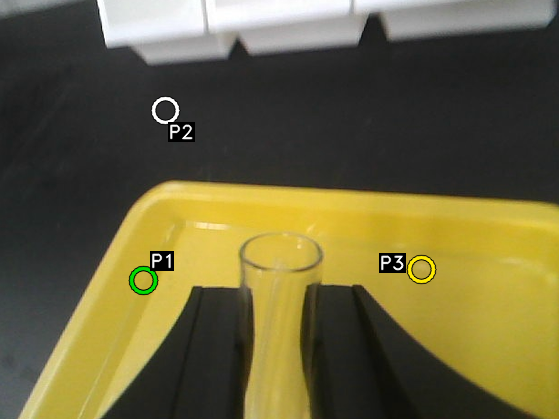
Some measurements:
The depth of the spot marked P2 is 51.1 centimetres.
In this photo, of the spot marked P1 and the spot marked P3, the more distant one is the spot marked P1.
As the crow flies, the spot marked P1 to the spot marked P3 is 21.6 centimetres.
